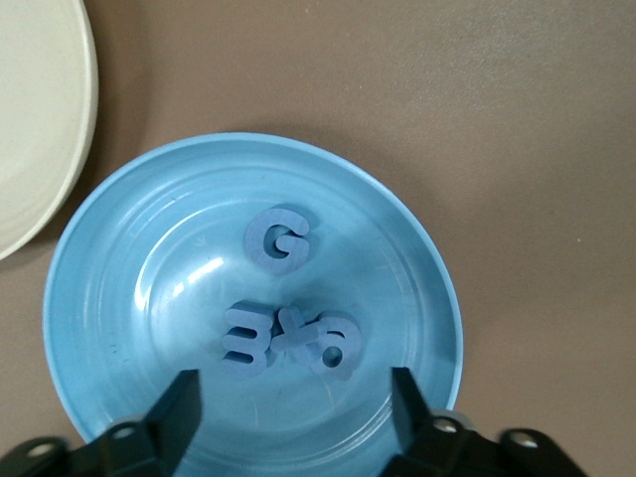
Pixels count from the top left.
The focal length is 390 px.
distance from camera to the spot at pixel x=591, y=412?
200 millimeters.
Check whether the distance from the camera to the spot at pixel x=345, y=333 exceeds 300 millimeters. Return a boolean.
False
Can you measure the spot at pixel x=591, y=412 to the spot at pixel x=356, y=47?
220 millimeters.
